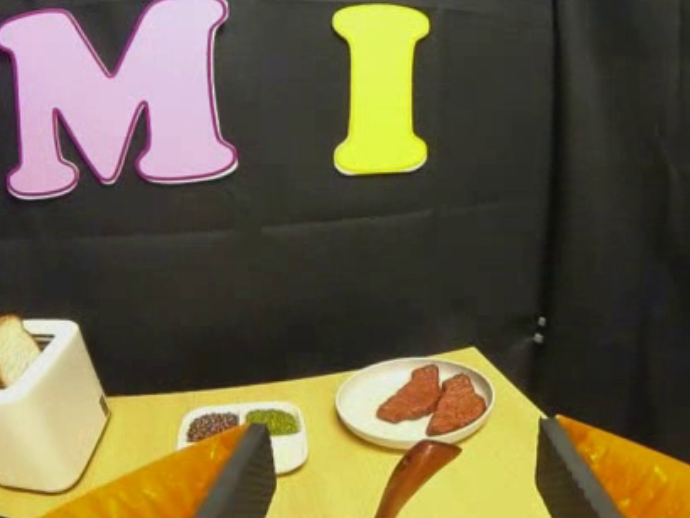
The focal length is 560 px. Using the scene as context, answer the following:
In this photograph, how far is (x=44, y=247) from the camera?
0.740 meters

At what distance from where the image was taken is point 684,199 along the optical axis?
771 mm

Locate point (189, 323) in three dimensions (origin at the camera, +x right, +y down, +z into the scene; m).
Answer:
(-0.252, 0.122, 0.845)

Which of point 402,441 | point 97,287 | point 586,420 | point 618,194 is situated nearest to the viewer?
point 402,441

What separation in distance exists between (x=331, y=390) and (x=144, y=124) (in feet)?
1.692

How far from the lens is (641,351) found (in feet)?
2.870

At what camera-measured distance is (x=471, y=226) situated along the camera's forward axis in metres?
0.967

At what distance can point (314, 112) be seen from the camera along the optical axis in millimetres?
819

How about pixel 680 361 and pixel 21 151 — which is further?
pixel 680 361

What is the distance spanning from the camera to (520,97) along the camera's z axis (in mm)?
930

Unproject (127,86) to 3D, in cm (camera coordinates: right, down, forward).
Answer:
(-32.9, -27.6, 71.4)

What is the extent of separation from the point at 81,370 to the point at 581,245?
894 millimetres

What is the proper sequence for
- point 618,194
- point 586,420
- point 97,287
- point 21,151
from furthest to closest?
point 586,420 → point 618,194 → point 97,287 → point 21,151

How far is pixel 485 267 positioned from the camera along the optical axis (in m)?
1.000

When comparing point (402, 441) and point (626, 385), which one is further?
point (626, 385)

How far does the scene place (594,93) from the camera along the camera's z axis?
35.62 inches

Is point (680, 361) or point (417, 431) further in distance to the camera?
point (680, 361)

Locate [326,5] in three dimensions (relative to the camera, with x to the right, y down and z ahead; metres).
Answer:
(-0.038, -0.455, 0.774)

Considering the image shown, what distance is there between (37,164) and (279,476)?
590mm

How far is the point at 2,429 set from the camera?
1.499ft

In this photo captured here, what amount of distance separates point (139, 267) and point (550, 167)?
0.783 metres

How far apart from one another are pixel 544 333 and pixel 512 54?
65.5 centimetres

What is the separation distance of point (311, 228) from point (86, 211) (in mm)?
360
